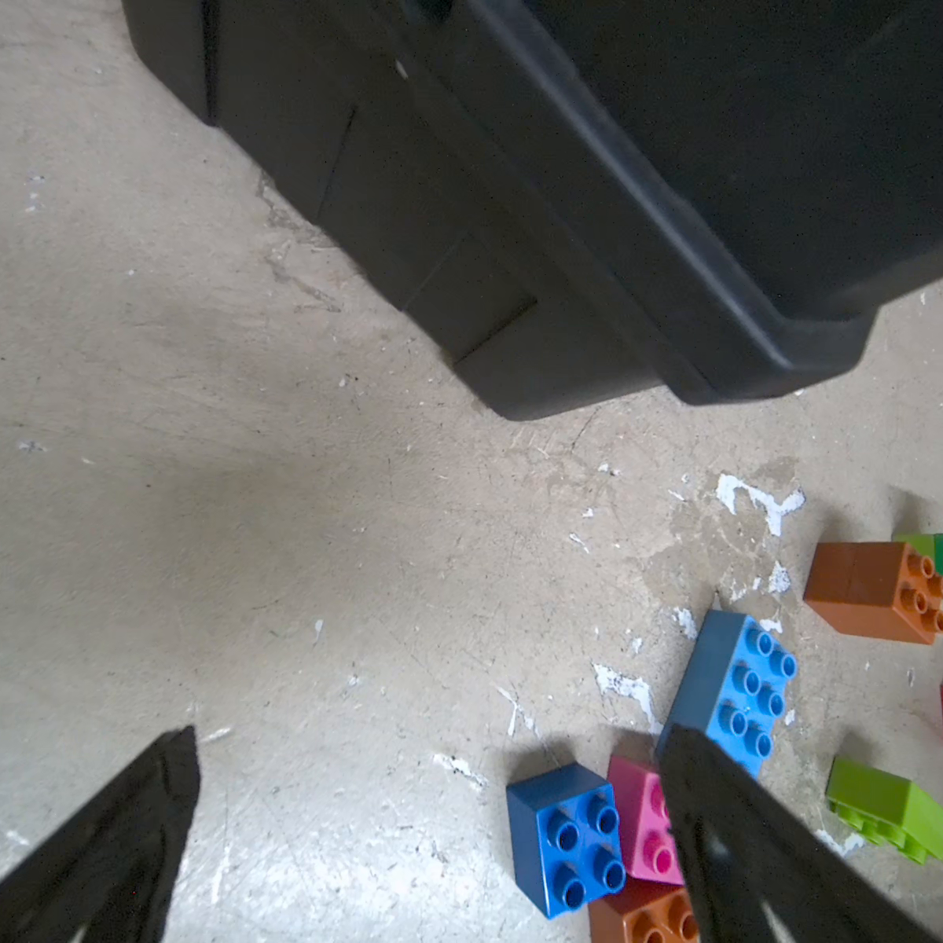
Compared with the fingertips, the pink square at [649, 853] sits off to the side by 7.2 cm right.
The TCP reaches the blue brick at [565, 823] after a tool-frame translation of 4.1 cm right, 8.4 cm down and 4.0 cm forward.
To be level with the orange-brown brick at [875, 591], the gripper must still advance 12.3 cm.
Projected onto the approach axis, the distance from the fingertips to the pink square at [649, 853] comes to 4.2 cm.
Centering the tool tip on the orange-brown brick at [875, 591] calls for a sideways translation of 19.5 cm right.
As shown by the wrist cam, the gripper reaches the pink square at [649, 853] in aim by moving down.
